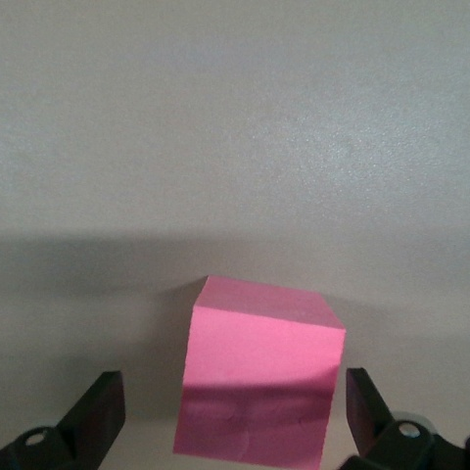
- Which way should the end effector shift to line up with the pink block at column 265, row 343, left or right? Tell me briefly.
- Right, judging by the image.
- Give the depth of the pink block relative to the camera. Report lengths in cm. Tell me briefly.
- Approximately 13.7 cm.
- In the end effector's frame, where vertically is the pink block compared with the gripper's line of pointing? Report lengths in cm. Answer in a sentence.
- Shift 2.4 cm up to line up.
